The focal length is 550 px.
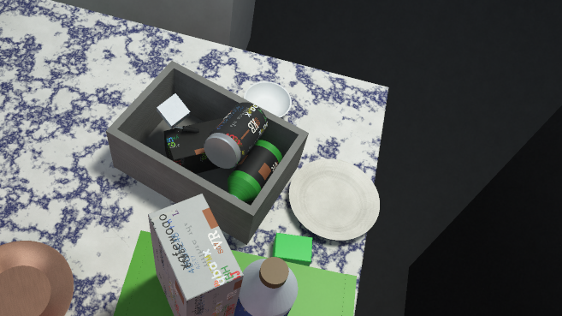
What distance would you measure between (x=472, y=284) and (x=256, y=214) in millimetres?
749

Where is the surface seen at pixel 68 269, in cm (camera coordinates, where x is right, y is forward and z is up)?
(-35.9, 89.8, -18.7)

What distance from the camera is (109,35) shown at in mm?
1212

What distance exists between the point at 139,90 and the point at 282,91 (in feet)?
0.999

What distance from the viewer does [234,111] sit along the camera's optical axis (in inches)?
38.20

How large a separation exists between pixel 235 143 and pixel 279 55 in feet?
5.234

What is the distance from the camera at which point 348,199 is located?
1.069 m

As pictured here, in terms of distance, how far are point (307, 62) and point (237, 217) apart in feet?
5.329

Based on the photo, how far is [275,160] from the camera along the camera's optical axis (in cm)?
102.9

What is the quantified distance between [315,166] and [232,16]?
0.888 m

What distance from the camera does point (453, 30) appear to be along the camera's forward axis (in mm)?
2695

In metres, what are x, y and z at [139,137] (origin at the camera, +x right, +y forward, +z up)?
(-0.275, 1.042, 0.040)

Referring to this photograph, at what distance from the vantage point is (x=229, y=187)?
3.268ft

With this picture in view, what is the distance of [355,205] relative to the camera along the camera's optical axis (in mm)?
1063

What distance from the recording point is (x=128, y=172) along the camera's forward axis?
3.345 feet

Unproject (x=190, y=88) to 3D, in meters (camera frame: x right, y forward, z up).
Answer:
(-0.176, 1.055, 0.135)

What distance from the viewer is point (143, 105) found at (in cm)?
99.1
